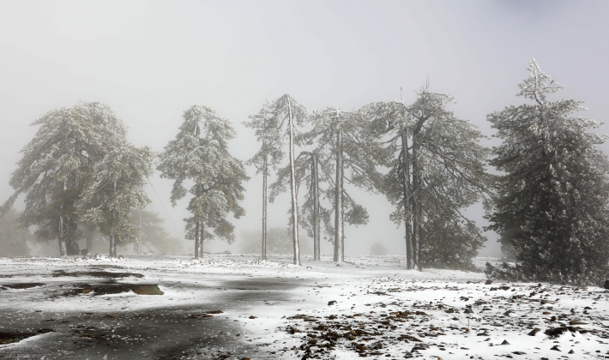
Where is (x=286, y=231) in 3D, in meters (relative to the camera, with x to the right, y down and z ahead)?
(-3.28, 9.24, 64.12)

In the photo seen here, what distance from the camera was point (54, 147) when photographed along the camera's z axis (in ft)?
83.1

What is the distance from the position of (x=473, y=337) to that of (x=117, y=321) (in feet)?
17.7

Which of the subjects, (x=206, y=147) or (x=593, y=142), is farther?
(x=206, y=147)

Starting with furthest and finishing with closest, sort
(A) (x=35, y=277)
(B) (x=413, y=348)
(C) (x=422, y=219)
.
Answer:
(C) (x=422, y=219) → (A) (x=35, y=277) → (B) (x=413, y=348)

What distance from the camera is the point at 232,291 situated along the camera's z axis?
10438 mm

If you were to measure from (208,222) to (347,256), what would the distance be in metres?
14.1

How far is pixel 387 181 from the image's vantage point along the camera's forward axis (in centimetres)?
2383

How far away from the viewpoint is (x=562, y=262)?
49.2 ft

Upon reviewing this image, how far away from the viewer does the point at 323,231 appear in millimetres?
32656

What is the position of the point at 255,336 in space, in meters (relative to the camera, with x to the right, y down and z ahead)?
(-0.68, 2.15, 4.95)

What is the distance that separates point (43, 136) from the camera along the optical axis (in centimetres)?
2700

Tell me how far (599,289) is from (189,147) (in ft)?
76.2

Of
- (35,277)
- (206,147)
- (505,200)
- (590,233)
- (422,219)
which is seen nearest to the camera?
(35,277)

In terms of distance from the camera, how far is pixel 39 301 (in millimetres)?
7324

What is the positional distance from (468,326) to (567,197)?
42.2 ft

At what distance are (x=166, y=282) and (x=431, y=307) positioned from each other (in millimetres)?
8239

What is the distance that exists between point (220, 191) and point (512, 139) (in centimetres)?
1842

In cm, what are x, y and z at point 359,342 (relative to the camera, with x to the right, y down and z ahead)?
(69, 203, 450)

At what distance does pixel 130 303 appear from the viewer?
774 centimetres

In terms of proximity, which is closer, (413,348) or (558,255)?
(413,348)

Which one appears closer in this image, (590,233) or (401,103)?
(590,233)

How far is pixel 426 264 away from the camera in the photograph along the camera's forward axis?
79.4 feet
